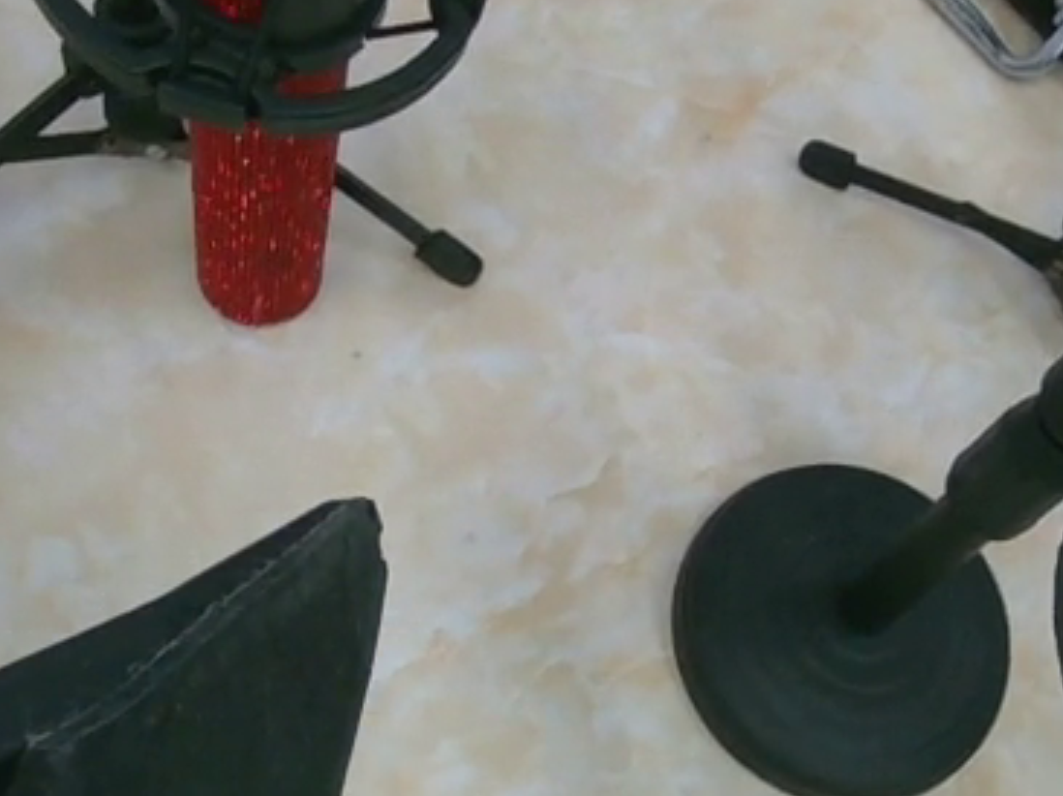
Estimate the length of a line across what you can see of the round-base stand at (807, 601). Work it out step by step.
Actual size ≈ 10.8 cm
Opposite edges: (723, 504), (953, 769)
Size in pixels = sqrt((953 - 723)^2 + (769 - 504)^2) = 351 px
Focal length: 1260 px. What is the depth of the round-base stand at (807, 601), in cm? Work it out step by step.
Depth = focal length * actual size / size in pixels = 1260 * 10.8 / 351 = 38.8 cm
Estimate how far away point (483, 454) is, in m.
0.405
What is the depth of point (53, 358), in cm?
38.4
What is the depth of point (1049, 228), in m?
0.517
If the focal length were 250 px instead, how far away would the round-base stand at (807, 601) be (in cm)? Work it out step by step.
Depth = focal length * actual size / size in pixels = 250 * 10.8 / 351 = 7.7 cm
